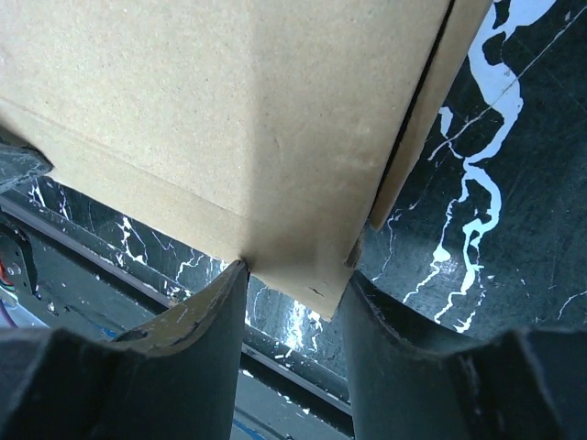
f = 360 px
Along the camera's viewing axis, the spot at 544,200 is 133 millimeters out.
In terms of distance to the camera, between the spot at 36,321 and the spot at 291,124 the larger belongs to the spot at 36,321.
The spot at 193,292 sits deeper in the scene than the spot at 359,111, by 158 millimeters.
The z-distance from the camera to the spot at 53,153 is 177 millimeters.
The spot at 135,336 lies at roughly 73 millimeters from the camera.
